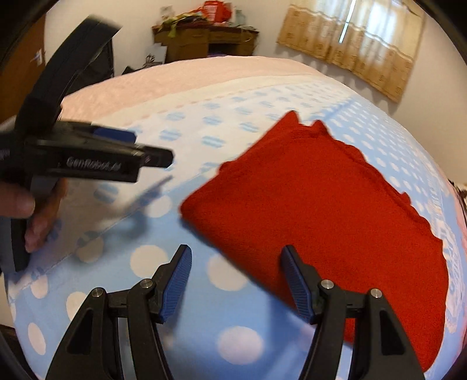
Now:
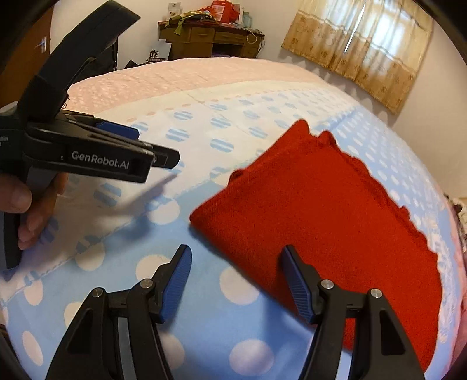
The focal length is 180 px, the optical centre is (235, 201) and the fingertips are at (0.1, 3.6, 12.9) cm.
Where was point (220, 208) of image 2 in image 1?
[209, 199]
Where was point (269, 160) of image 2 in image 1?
[257, 150]
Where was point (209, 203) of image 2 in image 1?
[197, 194]
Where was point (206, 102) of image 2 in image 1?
[198, 102]
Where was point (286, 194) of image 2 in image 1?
[276, 184]
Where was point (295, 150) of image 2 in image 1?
[284, 140]
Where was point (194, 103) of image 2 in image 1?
[187, 104]
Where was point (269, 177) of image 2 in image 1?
[258, 168]
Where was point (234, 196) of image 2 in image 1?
[222, 187]
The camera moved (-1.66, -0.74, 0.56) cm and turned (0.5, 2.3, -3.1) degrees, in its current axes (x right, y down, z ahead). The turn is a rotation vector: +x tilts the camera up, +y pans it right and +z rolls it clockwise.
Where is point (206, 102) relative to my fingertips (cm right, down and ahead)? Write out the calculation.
Match in image 1: (198, 102)
Lens distortion: large, but it has little effect on this depth
Without the rotation = (198, 102) rotated by (-0.5, -2.3, 3.1) degrees = (196, 101)
Disparity in x = 196 - 206 = -10 px
Pixels from centre = 196 - 235 = -39 px
Depth = (focal length * move right - pixels from centre * move ahead) / disparity = (180 * (-1.66) - (-39) * 0.56) / (-10) = (-298.8 - (-21.84)) / (-10) = -276.96 / (-10) = 27.7 cm
Right of the camera ≈ -5.1 cm
Down from the camera ≈ -17.4 cm
Offset = (right, down, depth) - fingertips = (-5.1, -17.4, 27.7) - (0.1, 3.6, 12.9) = (-5.2, -21.0, 14.8) cm
Between the fingers? no
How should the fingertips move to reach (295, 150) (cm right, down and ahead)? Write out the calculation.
Match in image 1: (284, 140)
Lens distortion: small
Without the rotation = (284, 140) rotated by (-0.5, -2.3, 3.1) degrees = (279, 145)
Disparity in x = 279 - 295 = -16 px
Pixels from centre = 279 - 235 = 44 px
Depth = (focal length * move right - pixels from centre * move ahead) / disparity = (180 * (-1.66) - 44 * 0.56) / (-16) = (-298.8 - 24.64) / (-16) = -323.44 / (-16) = 20.2 cm
Right of the camera ≈ 7.3 cm
Down from the camera ≈ -6.2 cm
Offset = (right, down, depth) - fingertips = (7.3, -6.2, 20.2) - (0.1, 3.6, 12.9) = (7.2, -9.8, 7.3) cm
Between the fingers? no
